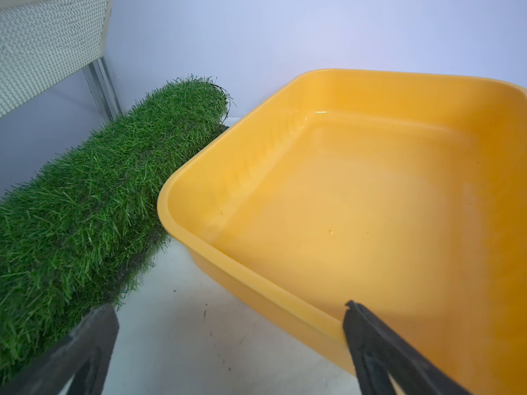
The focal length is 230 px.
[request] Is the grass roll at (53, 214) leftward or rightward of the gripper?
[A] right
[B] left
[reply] [B] left
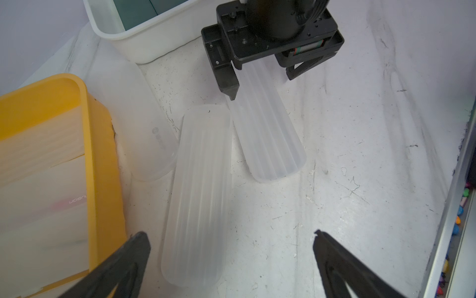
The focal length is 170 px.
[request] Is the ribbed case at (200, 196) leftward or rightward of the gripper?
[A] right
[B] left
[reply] [B] left
